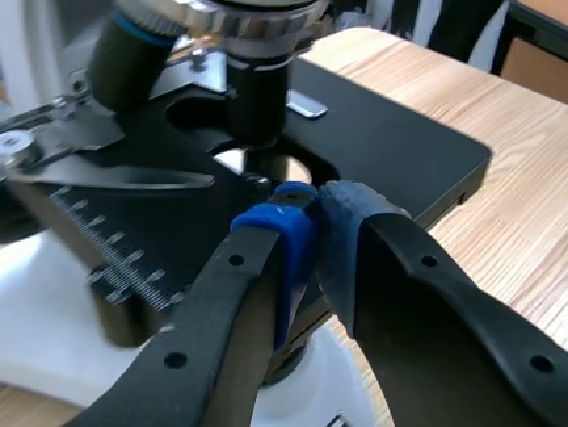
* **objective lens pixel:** (256, 104)
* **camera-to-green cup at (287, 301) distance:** not in view
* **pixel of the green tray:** not in this picture
